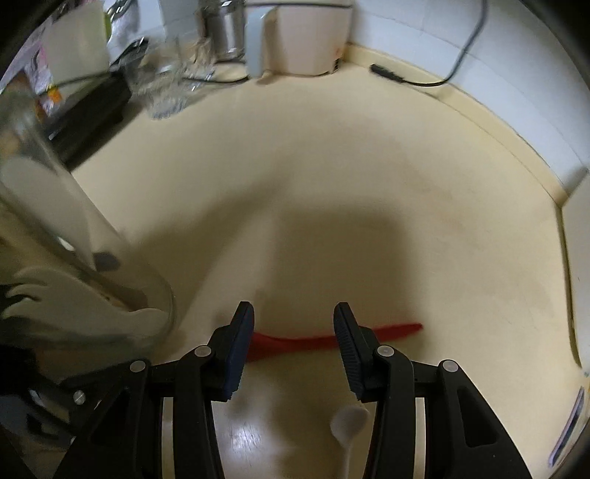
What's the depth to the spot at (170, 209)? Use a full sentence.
The camera sees the spot at (170, 209) at a depth of 17.2 centimetres.
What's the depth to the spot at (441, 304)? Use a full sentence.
The camera sees the spot at (441, 304) at a depth of 14.0 centimetres.
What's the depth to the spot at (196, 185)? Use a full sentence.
The camera sees the spot at (196, 185) at a depth of 18.3 centimetres.
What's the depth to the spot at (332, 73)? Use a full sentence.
The camera sees the spot at (332, 73) at a depth of 28.9 centimetres.
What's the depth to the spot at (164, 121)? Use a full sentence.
The camera sees the spot at (164, 121) at a depth of 23.3 centimetres.
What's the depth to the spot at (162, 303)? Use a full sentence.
The camera sees the spot at (162, 303) at a depth of 13.1 centimetres.
